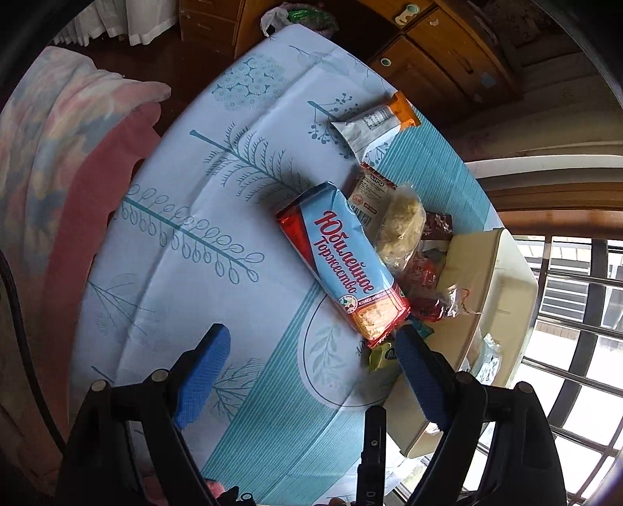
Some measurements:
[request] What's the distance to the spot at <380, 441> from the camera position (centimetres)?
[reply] 15.2 cm
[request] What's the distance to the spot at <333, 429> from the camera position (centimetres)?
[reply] 27.0 cm
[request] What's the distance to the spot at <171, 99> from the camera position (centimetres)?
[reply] 69.1 cm
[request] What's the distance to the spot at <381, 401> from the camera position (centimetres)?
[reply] 29.1 cm
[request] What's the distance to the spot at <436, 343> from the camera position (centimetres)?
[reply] 25.8 cm
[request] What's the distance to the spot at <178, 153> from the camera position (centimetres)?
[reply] 18.4 cm
